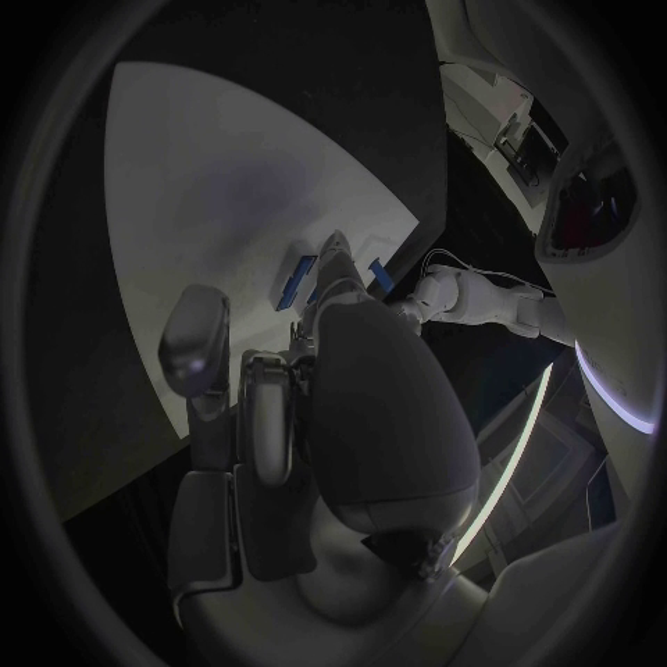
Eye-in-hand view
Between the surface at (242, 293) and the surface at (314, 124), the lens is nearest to the surface at (314, 124).
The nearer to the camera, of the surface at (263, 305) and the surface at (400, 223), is the surface at (263, 305).
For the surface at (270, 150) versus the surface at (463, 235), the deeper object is the surface at (463, 235).
